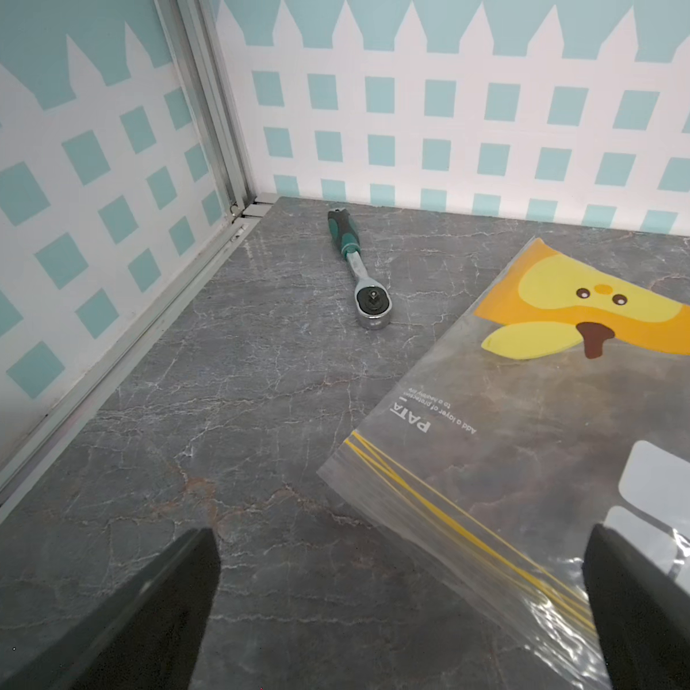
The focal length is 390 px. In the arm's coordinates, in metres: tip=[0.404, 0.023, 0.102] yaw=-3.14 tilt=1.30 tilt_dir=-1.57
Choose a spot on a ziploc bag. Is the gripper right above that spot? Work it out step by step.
Ziploc bag: at (589, 406)
Spot straight below the gripper: (394, 643)
Offset right in the image: about 0.116 m
Offset up in the image: about 0.108 m
Image right, in the arm's axes = (cos(yaw), sin(yaw)) = (cos(-3.14), sin(-3.14)) = (-1.000, -0.002)
Image up, in the arm's axes = (-sin(yaw), cos(yaw)) = (0.002, -1.000)
Move = offset right * image right + offset up * image up = 0.116 * (-1.000, -0.002) + 0.108 * (0.002, -1.000) = (-0.116, -0.108) m
Target = tip + move = (0.404, 0.023) + (-0.116, -0.108) = (0.288, -0.085) m
Distance to move = sqrt((-0.116)^2 + (-0.108)^2) = 0.158 m
Lined up (within 0.02 m)? 0.158 >= 0.02, so no
